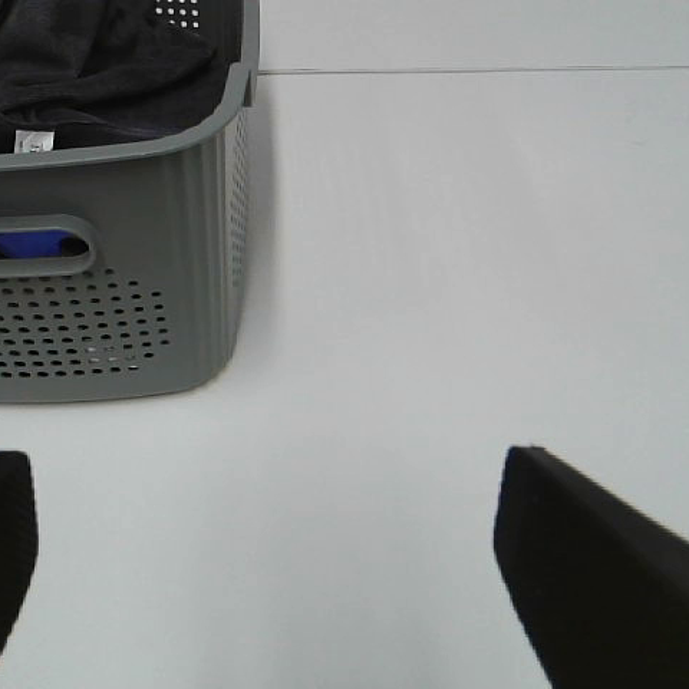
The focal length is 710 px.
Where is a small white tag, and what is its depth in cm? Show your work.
Position in the image: (43, 139)
Endpoints: (16, 142), (53, 142)
Apparent span = 53 - 16 = 37 px
True span ≈ 2.3 cm
Distance = focal length × true span / apparent span = 710 × 2.3 / 37 = 44.1 cm
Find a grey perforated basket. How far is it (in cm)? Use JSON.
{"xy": [135, 316], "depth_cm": 37.5}
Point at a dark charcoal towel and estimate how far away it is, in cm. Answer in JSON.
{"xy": [98, 72], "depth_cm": 54.5}
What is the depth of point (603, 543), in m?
0.089
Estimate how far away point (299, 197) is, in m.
0.569
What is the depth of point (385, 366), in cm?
45.5
